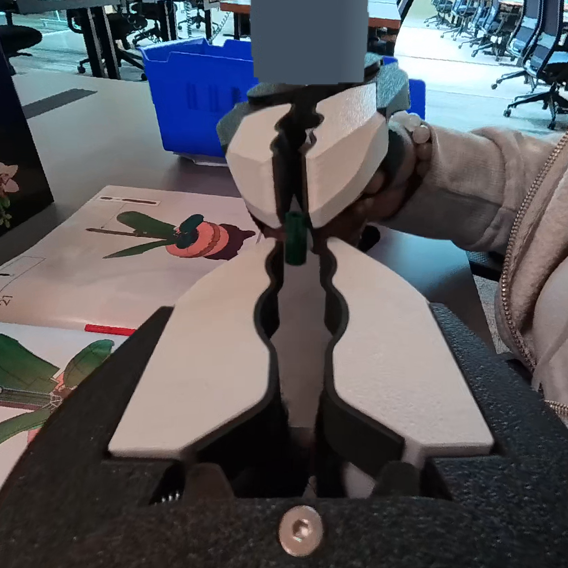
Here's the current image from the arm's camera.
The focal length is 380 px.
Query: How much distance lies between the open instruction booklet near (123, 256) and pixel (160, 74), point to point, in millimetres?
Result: Roughly 200 mm.
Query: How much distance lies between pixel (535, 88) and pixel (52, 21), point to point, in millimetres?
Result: Roughly 5274 mm.
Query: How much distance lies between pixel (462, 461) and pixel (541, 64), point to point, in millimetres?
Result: Roughly 3909 mm.
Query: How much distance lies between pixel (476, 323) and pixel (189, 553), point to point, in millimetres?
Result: Roughly 246 mm.
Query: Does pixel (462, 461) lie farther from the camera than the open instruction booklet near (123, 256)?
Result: No.
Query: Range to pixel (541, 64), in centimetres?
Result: Roughly 285.7 cm.
